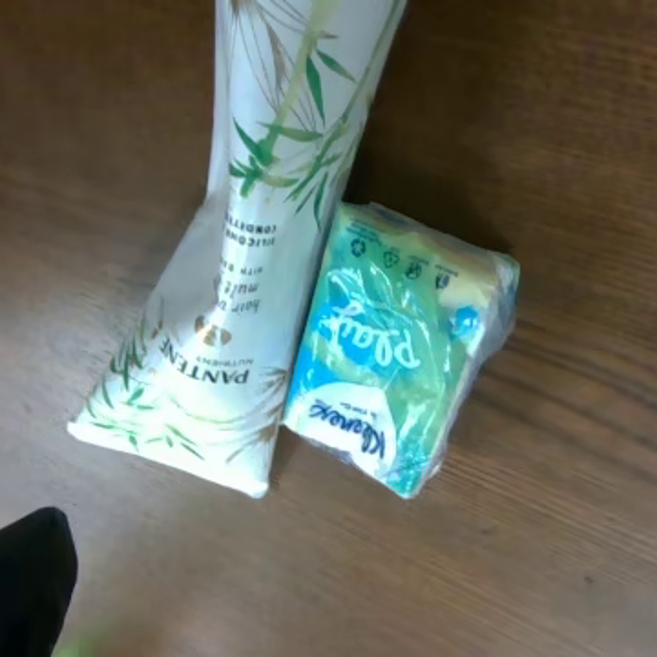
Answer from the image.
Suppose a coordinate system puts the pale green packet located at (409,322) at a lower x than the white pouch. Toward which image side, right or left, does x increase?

left

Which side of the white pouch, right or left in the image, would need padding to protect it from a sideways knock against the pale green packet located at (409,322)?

right

